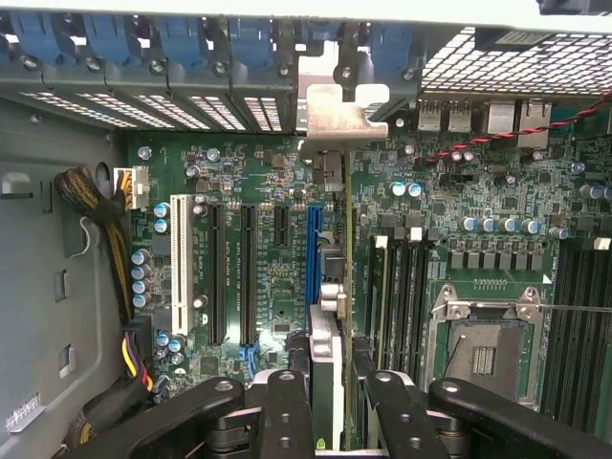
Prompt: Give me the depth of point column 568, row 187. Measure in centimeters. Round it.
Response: Looking through the camera, point column 568, row 187 is about 24 centimetres away.

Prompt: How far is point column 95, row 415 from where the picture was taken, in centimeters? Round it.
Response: Point column 95, row 415 has a depth from the camera of 18 centimetres.

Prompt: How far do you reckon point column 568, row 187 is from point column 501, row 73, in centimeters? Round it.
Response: Taking depth into account, point column 568, row 187 and point column 501, row 73 are 12 centimetres apart.

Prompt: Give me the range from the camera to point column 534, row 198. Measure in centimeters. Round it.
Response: Point column 534, row 198 appears at a camera distance of 24 centimetres.

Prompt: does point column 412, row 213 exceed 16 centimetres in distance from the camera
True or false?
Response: True.

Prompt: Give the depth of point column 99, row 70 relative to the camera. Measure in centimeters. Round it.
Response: Point column 99, row 70 lies at roughly 12 centimetres from the camera.

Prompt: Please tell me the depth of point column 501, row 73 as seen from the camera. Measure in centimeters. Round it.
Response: Point column 501, row 73 appears at a camera distance of 16 centimetres.

